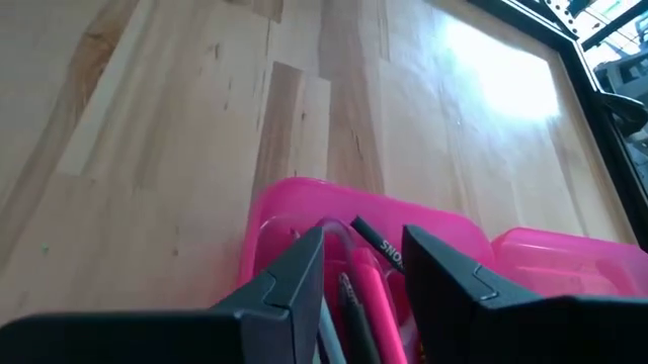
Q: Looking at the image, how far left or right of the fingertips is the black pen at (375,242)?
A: The left-right offset of the black pen at (375,242) with respect to the end effector is 0.013 meters to the right.
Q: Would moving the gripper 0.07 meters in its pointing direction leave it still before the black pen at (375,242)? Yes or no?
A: No
